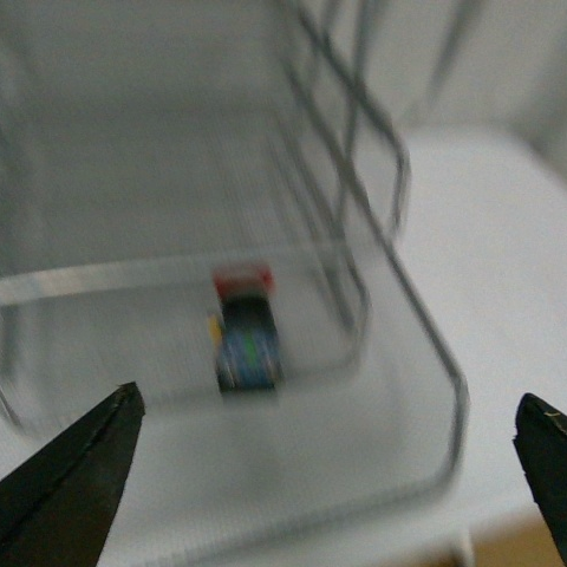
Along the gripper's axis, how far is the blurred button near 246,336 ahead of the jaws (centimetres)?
14.7 cm

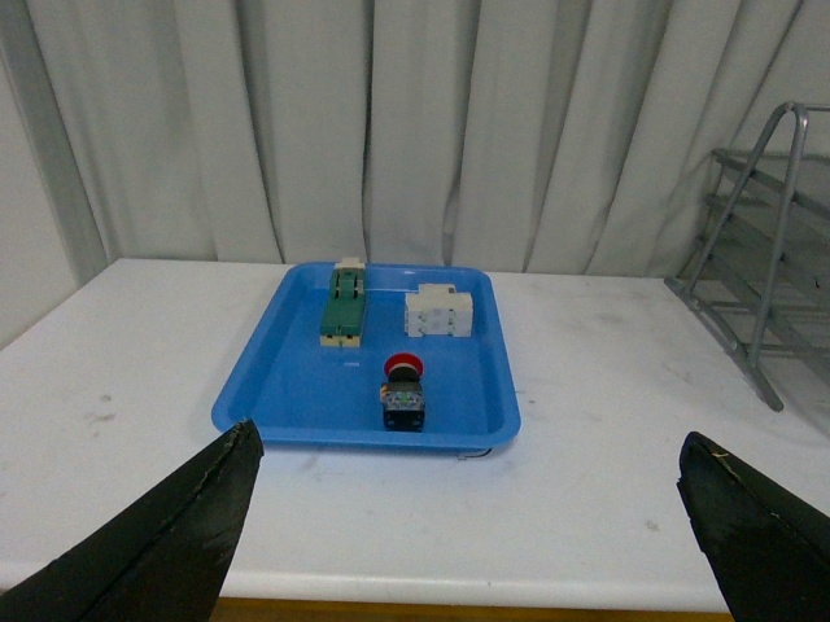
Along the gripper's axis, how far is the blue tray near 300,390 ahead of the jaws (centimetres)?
32.8 cm

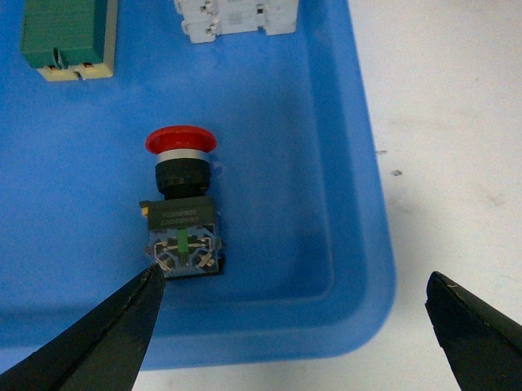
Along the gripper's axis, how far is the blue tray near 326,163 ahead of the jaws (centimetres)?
9.8 cm

